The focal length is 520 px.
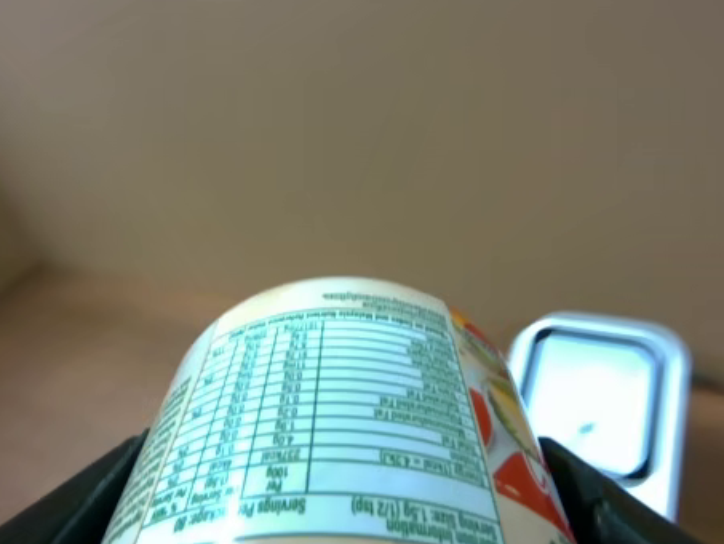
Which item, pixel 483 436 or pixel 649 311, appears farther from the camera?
pixel 649 311

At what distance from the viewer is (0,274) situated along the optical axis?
2.593 ft

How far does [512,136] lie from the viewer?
1.041 feet

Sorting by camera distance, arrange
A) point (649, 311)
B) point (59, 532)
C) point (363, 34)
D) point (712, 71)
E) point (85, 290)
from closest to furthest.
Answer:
1. point (59, 532)
2. point (712, 71)
3. point (363, 34)
4. point (649, 311)
5. point (85, 290)

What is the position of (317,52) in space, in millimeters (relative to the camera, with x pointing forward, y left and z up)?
(346, 30, 148)

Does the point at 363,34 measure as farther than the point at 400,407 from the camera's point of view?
Yes

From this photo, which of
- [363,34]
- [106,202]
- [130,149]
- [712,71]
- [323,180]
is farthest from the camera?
[106,202]

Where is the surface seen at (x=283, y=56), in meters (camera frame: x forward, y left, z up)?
(0.361, 0.055, 0.151)

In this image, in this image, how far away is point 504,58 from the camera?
291 millimetres

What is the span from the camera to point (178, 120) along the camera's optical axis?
46.0 centimetres

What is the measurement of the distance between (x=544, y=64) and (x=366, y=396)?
266mm

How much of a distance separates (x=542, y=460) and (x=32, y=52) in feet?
2.005

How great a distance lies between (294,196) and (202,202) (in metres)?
0.128

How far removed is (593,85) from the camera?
277mm

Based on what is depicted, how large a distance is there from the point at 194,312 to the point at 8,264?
427 millimetres

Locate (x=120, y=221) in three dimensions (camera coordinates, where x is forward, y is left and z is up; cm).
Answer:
(63.0, 30.0, 6.3)

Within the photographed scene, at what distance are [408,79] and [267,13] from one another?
0.356ft

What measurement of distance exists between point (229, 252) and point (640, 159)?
0.397m

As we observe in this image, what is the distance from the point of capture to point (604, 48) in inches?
10.38

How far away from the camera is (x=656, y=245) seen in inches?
12.40

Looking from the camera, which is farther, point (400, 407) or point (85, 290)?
point (85, 290)

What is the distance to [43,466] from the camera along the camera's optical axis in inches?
17.69

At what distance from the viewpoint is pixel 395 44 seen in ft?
1.036
